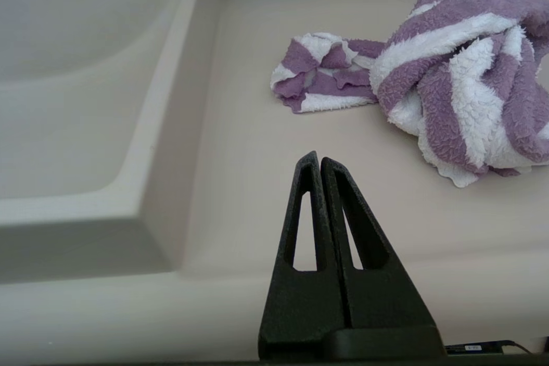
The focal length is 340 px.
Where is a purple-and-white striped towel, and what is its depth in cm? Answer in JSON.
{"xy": [448, 76], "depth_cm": 20.4}
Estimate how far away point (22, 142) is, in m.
0.322
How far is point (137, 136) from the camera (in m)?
0.193
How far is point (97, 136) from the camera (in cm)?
31.1
